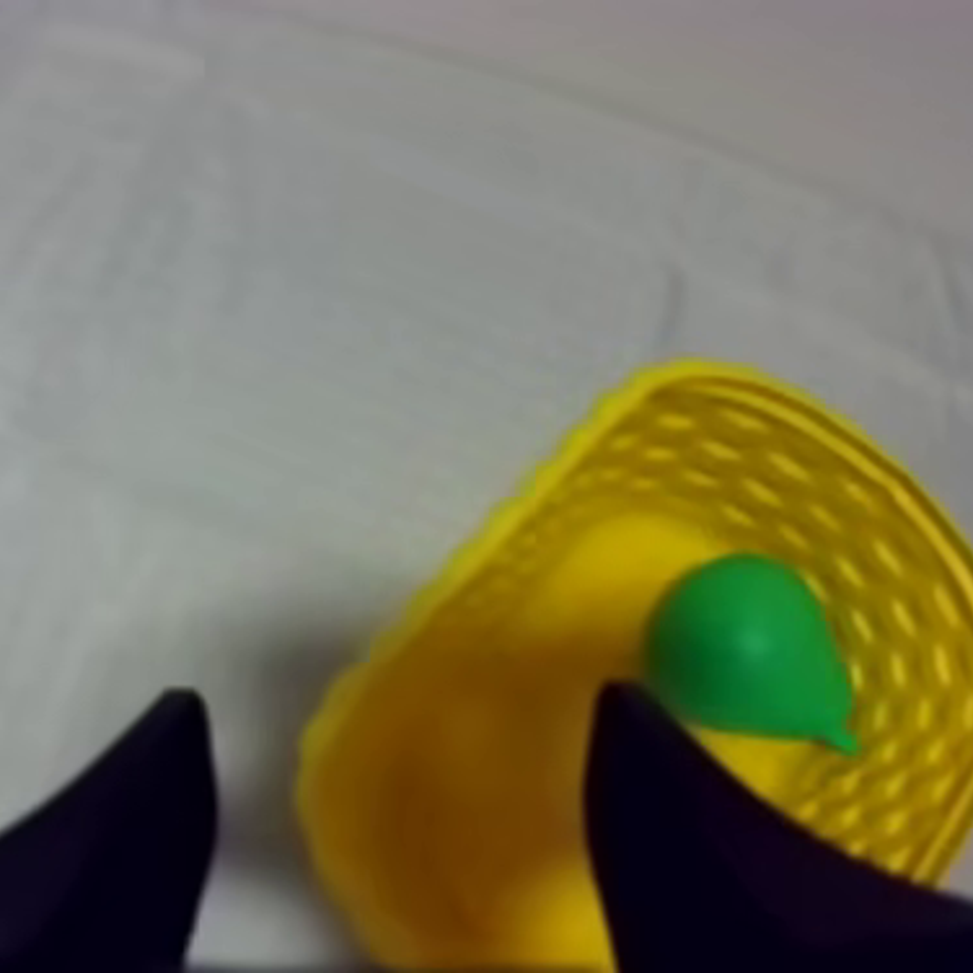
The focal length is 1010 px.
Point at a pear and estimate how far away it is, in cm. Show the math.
Location: (749, 648)
Edge pixels: (744, 733), (775, 560)
Span in pixels = √((775 - 744)² + (733 - 560)²) = 176 px
True span ≈ 6.3 cm
Depth = focal length · true span / span in pixels = 1010 · 6.3 / 176 = 36.2 cm
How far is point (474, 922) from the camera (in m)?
0.33
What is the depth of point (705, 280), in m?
0.42
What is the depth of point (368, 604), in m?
0.36
